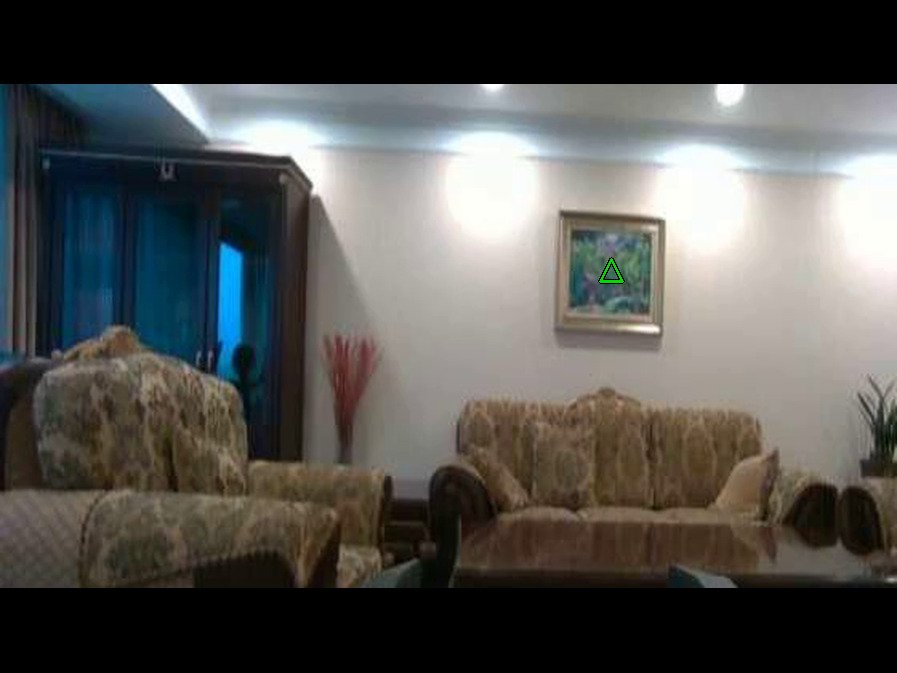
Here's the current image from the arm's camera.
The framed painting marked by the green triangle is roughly 79cm across.
